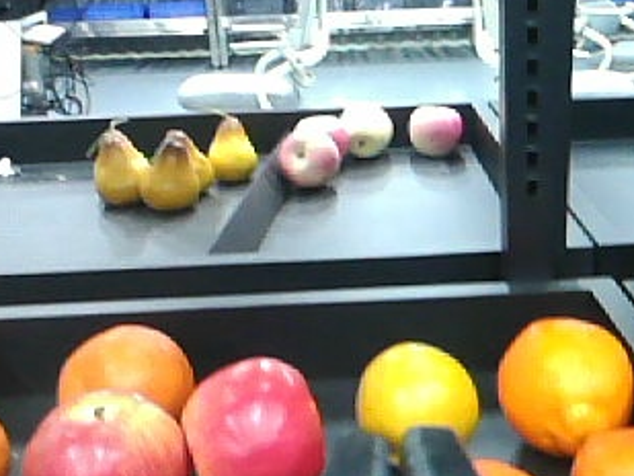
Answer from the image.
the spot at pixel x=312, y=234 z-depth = 120.5 cm
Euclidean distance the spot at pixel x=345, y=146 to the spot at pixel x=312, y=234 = 31.3 cm
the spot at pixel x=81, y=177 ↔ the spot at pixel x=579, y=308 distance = 90.9 cm
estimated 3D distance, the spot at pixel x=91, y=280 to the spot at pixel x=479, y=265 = 34.7 cm
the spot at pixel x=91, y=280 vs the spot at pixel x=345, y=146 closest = The spot at pixel x=91, y=280
